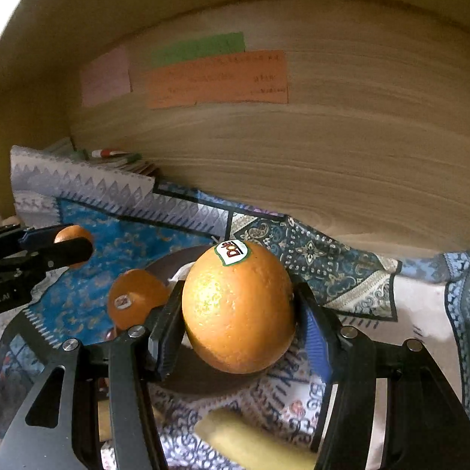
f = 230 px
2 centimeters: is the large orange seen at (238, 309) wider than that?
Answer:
yes
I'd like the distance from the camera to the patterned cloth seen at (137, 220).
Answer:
I'd say 30.0 centimeters.
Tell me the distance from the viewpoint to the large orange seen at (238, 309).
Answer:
About 8.3 centimeters from the camera.
